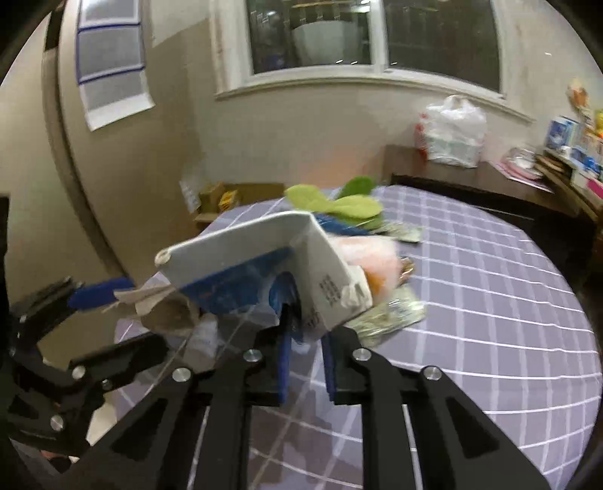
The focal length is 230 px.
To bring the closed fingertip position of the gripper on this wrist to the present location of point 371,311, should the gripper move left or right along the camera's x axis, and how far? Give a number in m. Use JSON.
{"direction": "right", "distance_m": 0.057}

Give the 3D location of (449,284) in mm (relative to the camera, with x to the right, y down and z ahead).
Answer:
(158, 34, 213)

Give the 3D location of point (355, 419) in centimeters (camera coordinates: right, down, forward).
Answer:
(3.6, 11.5, 12.6)

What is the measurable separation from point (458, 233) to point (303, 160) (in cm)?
94.1

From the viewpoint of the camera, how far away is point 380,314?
18.2 cm

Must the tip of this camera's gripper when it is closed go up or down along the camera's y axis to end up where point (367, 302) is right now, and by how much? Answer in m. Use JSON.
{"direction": "up", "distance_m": 0.020}

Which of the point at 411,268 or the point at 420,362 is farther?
the point at 411,268

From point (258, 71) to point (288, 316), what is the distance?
135.2 cm

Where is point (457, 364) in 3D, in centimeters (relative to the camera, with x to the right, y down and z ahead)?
(12.8, 9.3, 14.4)

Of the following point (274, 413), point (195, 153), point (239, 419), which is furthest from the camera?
point (195, 153)

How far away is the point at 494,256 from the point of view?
235 millimetres

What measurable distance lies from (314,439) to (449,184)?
70.5cm

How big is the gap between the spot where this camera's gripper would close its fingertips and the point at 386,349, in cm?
8.7

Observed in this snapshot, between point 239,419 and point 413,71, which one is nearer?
point 239,419

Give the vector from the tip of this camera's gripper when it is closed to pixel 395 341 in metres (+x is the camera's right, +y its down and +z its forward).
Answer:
(0.076, 0.038, 0.043)

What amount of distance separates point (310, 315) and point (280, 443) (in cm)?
10.6

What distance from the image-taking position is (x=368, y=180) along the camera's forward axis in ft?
0.946

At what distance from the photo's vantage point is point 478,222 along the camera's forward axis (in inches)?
11.62

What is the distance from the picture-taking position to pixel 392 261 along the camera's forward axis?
0.174 metres

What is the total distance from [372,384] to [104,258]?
2.776 ft

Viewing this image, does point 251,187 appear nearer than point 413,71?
No

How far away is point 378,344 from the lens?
0.173 metres

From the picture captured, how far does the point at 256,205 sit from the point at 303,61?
1.057 metres

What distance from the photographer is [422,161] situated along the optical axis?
2.339 ft

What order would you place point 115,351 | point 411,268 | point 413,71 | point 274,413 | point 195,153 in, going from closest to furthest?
1. point 115,351
2. point 274,413
3. point 411,268
4. point 413,71
5. point 195,153

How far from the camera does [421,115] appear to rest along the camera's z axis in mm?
710

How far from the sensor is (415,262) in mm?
243
